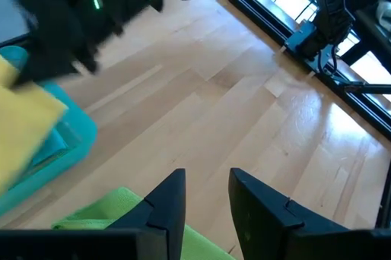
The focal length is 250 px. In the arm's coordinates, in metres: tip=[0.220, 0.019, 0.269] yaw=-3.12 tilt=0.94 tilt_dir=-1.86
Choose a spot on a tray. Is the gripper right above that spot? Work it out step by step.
Tray: at (76, 137)
Going straight down, the gripper lands at: (111, 249)
Gap right in the image ≈ -0.073 m
Gap up in the image ≈ 0.137 m
Image right, in the arm's axes = (cos(yaw), sin(yaw)) = (cos(-3.12), sin(-3.12)) = (-1.000, -0.022)
Image up, in the arm's axes = (-sin(yaw), cos(yaw)) = (0.022, -1.000)
Move = gap right × image right + gap up × image up = -0.073 × (-1.000, -0.022) + 0.137 × (0.022, -1.000) = (0.076, -0.135) m
New position = tip + move = (0.220, 0.019) + (0.076, -0.135) = (0.296, -0.116) m
Length of the move = √(0.076² + (-0.135)²) = 0.155 m
Lined up (within 0.02 m)? 0.155 ≥ 0.02, so no
